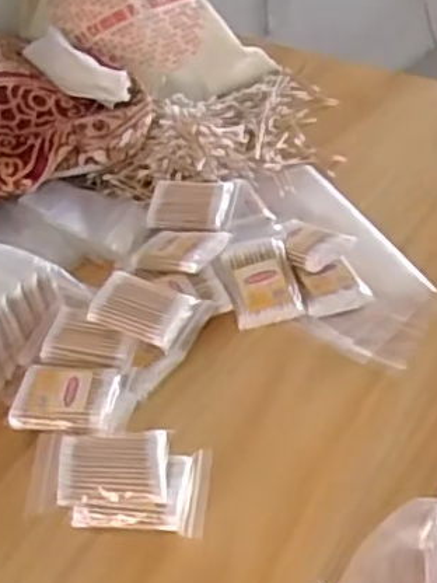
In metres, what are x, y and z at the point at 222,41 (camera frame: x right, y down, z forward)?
(0.004, -0.301, 0.958)

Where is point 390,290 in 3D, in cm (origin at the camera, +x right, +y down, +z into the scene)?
(15.0, -0.2, 72.2)

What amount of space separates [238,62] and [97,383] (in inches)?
20.20

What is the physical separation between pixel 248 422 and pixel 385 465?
0.105 m

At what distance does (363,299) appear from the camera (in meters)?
0.711

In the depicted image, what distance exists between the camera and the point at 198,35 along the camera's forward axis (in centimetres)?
94.0

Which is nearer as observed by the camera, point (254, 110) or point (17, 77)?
point (17, 77)

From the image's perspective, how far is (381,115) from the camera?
0.963 meters

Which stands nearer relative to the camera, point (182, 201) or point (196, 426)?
point (196, 426)

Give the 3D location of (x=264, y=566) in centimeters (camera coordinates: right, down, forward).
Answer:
(2.9, 17.8, 55.7)

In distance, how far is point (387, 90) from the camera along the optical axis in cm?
100.4

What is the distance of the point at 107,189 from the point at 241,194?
141mm

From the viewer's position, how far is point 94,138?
2.565 feet

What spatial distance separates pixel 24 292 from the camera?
2.147 feet

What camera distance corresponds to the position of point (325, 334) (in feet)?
2.277

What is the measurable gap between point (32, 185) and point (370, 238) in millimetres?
324

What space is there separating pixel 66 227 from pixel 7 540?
0.297 metres

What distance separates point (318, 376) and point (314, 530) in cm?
12.7

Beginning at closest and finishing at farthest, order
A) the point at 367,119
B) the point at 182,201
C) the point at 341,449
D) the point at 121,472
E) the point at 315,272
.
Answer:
the point at 121,472 → the point at 341,449 → the point at 315,272 → the point at 182,201 → the point at 367,119

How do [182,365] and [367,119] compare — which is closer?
[182,365]

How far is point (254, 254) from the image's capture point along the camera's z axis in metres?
0.728

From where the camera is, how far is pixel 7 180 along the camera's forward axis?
765 mm

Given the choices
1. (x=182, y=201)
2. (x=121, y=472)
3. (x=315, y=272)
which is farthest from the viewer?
(x=182, y=201)
